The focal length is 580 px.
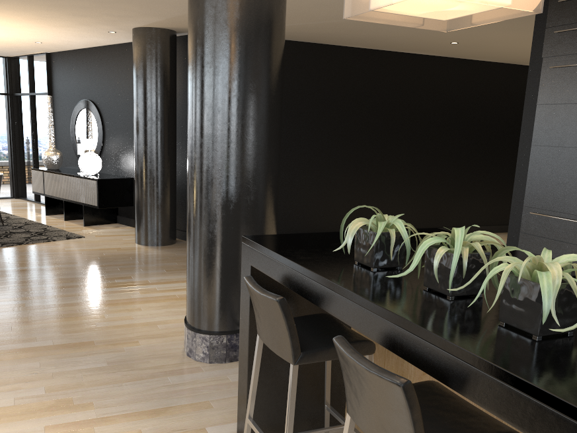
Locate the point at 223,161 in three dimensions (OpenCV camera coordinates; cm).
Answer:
(-42, -35, 373)

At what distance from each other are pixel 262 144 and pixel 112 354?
5.85 ft

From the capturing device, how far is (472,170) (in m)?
9.59

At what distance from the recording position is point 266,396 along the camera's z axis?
289 centimetres

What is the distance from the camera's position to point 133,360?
3.90 meters

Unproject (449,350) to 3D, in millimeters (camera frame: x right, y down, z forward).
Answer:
(413, 342, 1485)

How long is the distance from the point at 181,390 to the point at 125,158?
20.3 feet

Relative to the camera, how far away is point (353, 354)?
5.53 feet

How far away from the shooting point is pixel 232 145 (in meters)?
3.73

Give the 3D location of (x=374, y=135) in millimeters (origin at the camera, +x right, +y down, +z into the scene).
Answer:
(1257, -1175, 8707)

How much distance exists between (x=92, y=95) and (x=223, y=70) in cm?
658

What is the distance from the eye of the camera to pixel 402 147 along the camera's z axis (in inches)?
352

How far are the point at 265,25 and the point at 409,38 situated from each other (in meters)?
4.17

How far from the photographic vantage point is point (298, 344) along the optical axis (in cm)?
225

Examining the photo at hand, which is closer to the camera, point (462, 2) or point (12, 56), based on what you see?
point (462, 2)

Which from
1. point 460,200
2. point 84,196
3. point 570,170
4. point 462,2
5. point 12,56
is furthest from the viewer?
point 12,56

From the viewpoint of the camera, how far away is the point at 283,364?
2901 millimetres

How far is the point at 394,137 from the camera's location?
8.85m

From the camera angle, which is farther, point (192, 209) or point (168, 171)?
point (168, 171)

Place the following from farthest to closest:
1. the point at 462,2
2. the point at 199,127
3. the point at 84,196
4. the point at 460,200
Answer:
the point at 460,200, the point at 84,196, the point at 199,127, the point at 462,2

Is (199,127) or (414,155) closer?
(199,127)

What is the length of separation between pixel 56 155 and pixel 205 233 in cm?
695

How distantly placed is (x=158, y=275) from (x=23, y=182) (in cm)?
684
